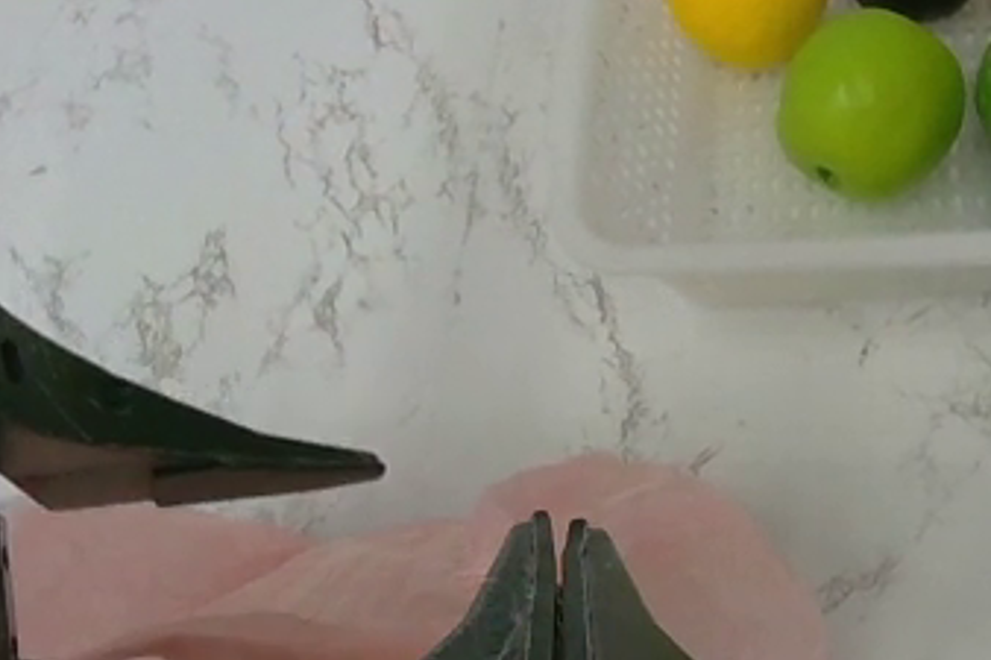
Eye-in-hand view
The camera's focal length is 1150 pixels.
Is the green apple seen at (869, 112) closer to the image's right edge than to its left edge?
Yes.
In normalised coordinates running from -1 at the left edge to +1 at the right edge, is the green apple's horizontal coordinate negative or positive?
Positive.
